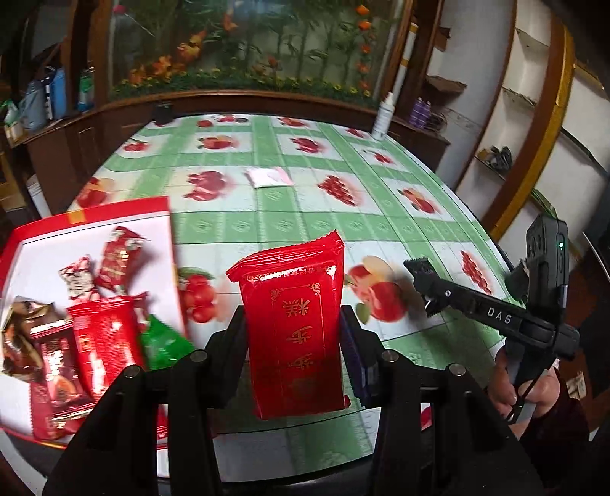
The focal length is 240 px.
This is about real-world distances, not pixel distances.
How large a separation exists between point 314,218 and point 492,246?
0.41m

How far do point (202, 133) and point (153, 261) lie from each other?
1.330 feet

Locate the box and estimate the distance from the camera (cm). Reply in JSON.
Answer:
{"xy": [95, 218], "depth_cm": 21.5}

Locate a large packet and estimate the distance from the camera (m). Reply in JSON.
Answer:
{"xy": [294, 328], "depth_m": 0.105}

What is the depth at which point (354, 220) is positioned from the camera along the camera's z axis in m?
0.33

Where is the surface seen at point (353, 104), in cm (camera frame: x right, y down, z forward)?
(38.3, -92.9, 126.4)

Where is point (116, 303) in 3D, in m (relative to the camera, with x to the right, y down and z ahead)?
(-0.134, 0.041, 0.138)

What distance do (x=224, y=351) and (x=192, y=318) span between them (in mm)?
125

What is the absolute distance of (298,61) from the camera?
3.478 feet

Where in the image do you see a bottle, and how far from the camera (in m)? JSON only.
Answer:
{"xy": [383, 115], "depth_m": 0.623}

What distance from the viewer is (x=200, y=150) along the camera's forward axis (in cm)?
41.5

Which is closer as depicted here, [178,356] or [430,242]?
[178,356]

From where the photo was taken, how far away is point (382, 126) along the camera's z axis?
0.65 meters

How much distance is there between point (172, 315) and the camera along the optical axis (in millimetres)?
180

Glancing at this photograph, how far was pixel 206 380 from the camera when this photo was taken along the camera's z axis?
0.07m

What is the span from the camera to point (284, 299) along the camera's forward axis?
10.7 cm

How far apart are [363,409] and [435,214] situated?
388 millimetres

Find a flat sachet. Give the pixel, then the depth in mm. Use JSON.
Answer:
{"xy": [269, 177], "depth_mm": 349}

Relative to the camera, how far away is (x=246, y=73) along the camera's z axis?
1045 millimetres

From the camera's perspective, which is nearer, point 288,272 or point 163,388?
point 163,388

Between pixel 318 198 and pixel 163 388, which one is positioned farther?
pixel 318 198
